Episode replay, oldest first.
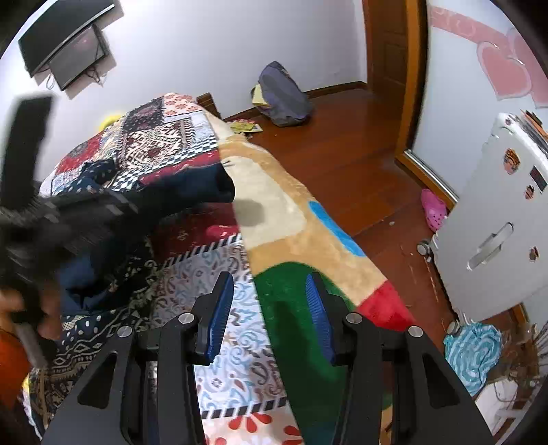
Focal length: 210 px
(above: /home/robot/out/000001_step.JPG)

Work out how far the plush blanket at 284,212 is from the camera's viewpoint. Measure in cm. 25.9 cm
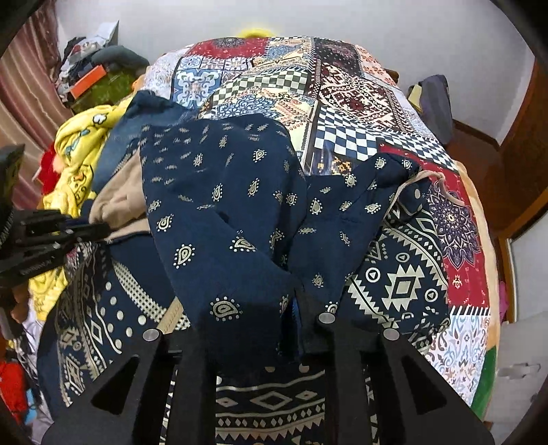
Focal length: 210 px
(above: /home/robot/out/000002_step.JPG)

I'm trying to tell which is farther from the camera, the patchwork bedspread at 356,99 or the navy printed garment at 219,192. the patchwork bedspread
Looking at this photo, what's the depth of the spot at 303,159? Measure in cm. 23.4 cm
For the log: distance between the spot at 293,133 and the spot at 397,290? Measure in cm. 20.8 cm
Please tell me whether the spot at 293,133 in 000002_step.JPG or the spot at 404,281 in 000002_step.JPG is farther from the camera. the spot at 293,133 in 000002_step.JPG
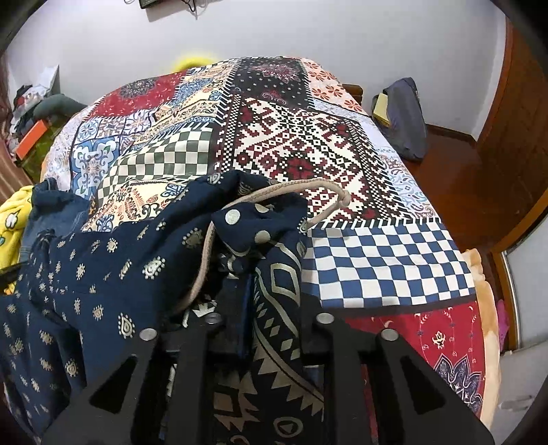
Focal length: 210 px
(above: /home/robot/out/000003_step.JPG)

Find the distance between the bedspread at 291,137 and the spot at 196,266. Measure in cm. 23.2 cm
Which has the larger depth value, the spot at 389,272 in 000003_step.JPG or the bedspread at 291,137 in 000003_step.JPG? the bedspread at 291,137 in 000003_step.JPG
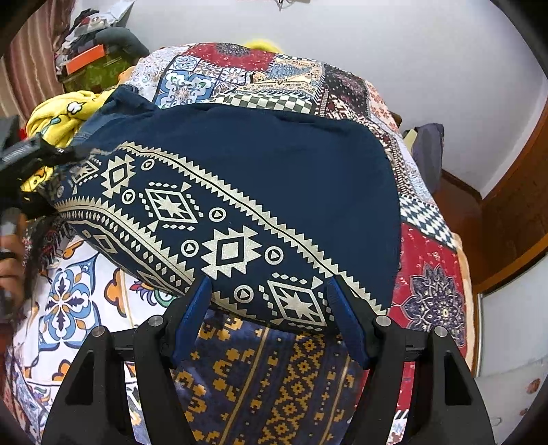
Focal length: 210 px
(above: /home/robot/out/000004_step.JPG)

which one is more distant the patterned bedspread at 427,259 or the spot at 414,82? the spot at 414,82
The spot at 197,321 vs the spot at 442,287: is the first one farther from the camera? no
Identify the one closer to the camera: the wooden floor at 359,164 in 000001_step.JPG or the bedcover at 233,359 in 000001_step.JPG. the bedcover
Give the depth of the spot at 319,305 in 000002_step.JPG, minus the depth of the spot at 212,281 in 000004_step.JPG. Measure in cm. -3.1 cm
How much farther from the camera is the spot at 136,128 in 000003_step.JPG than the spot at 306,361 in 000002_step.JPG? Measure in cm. 26.7 cm
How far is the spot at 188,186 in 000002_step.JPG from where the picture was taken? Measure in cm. 14.1 cm
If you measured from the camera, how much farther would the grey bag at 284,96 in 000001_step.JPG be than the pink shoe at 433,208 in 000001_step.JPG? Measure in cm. 50.2 cm
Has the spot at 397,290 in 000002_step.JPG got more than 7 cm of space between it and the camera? yes
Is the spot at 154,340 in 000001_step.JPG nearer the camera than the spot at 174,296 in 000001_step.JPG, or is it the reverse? the spot at 154,340 in 000001_step.JPG
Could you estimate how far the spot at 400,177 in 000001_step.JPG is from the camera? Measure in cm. 87.6 cm
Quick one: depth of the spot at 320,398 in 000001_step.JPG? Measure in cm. 11.8 cm
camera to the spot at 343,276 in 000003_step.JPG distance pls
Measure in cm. 14.2 cm
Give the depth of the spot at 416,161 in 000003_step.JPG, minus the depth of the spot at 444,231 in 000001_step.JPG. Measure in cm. 44.1 cm
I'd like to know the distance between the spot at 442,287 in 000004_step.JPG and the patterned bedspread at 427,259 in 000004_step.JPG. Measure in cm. 3.9 cm
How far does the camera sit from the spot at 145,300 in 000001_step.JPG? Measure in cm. 18.1 cm
